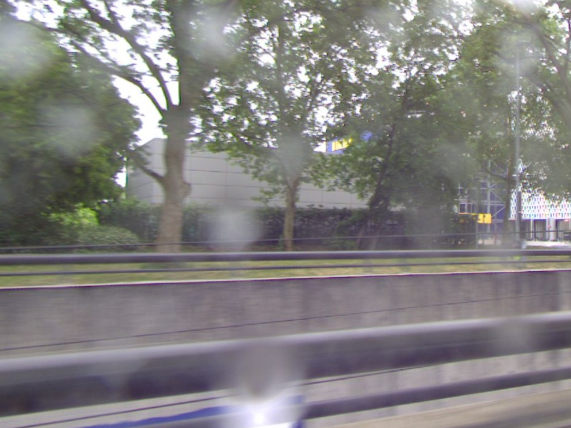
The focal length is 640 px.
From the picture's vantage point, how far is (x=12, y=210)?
34.6 m

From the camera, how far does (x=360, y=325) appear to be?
10.8 metres

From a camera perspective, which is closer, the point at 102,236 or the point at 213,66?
the point at 213,66

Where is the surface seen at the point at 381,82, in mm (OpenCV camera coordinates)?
(5805, -7532, 38065)

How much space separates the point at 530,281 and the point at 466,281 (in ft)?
5.18

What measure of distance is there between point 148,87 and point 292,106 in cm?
835

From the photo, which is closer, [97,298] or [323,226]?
[97,298]

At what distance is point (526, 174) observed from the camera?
157ft

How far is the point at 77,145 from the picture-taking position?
28.2 metres

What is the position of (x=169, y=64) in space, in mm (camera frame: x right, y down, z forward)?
(-3561, -4520, 21017)

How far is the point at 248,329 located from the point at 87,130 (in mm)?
20415

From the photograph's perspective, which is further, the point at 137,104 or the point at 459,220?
the point at 459,220

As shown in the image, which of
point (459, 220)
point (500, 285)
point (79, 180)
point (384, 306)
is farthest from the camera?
point (459, 220)

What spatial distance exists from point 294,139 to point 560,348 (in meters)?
19.9

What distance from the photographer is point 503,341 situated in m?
12.0

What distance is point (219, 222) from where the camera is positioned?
43.8 metres

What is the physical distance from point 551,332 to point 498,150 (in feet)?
125

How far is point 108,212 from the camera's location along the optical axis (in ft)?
168

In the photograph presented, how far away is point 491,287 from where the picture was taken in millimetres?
12005

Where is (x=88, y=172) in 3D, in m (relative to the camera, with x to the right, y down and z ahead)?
(-9.07, -1.89, 31.92)

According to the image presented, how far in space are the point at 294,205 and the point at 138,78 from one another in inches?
815

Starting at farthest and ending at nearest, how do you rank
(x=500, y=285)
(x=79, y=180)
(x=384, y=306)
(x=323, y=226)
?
1. (x=323, y=226)
2. (x=79, y=180)
3. (x=500, y=285)
4. (x=384, y=306)

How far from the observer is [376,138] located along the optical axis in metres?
42.8
